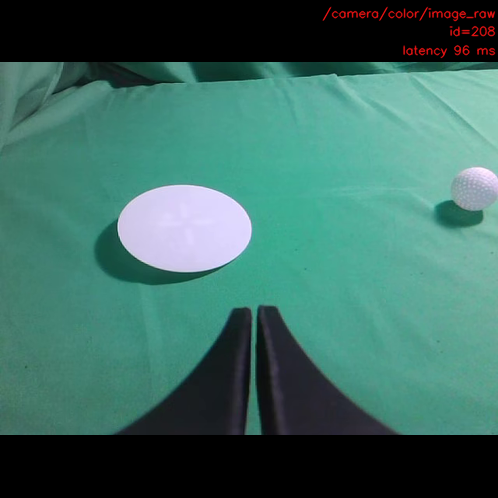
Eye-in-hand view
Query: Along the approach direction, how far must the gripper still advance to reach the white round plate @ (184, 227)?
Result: 22.4 centimeters
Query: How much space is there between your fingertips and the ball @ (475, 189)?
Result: 31.0 centimeters
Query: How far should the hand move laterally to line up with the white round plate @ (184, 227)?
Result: left: 6.2 centimeters
